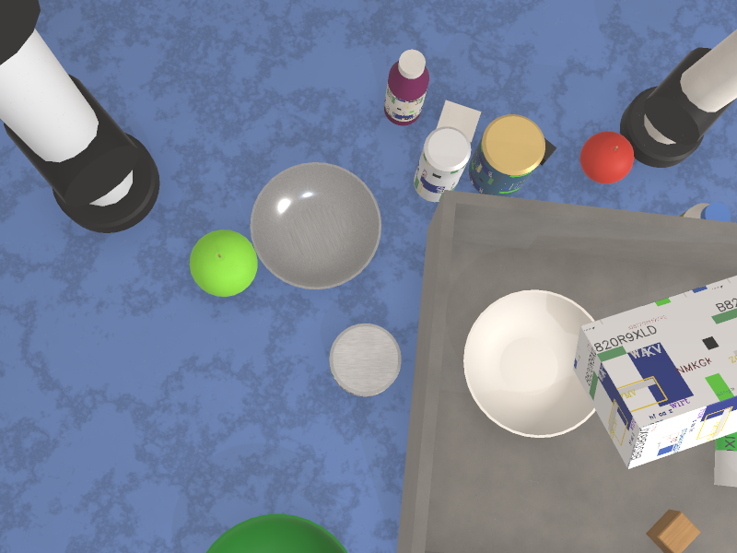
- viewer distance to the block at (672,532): 39.9 inches
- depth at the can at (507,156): 40.1 inches
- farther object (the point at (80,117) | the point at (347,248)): the point at (347,248)
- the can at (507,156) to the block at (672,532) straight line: 18.5 inches
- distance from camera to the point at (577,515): 41.4 inches
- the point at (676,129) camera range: 40.7 inches
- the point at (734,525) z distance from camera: 41.6 inches
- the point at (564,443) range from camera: 42.0 inches
